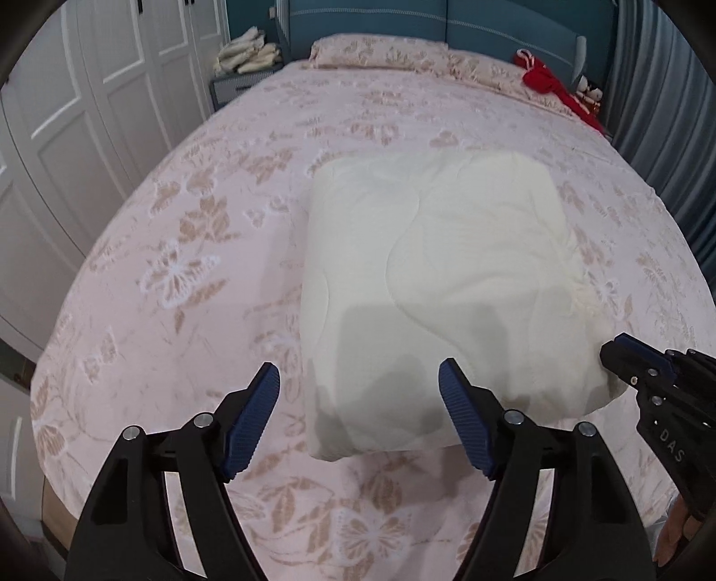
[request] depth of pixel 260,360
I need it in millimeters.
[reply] about 247 millimetres
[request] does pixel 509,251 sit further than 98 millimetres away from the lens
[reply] yes
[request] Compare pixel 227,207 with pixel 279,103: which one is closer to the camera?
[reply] pixel 227,207
